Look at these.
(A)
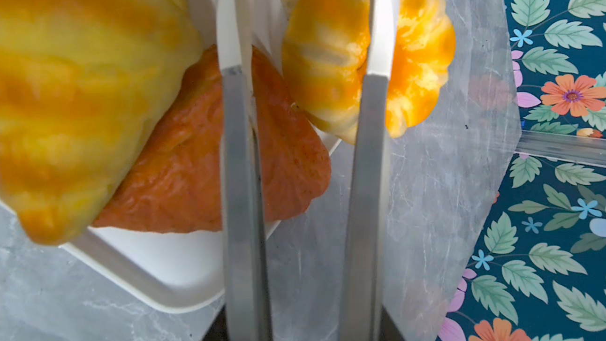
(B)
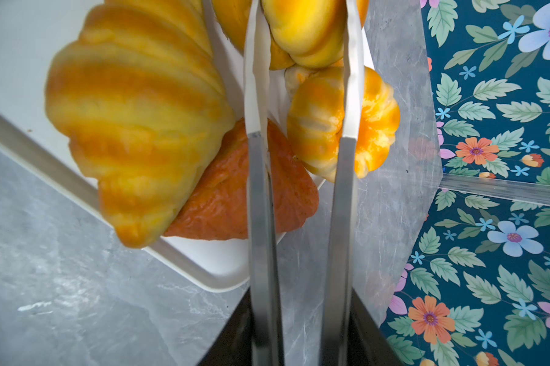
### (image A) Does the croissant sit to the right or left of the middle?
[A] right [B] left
B

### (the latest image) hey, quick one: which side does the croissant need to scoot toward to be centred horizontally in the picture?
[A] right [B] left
A

